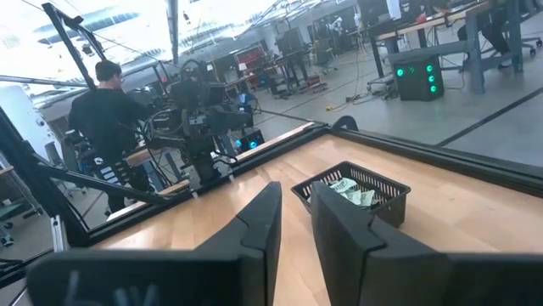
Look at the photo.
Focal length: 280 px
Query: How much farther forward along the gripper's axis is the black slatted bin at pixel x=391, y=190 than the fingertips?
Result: 9.5 in
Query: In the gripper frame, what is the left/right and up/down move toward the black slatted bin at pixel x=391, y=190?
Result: 6.1 in right / 4.9 in down
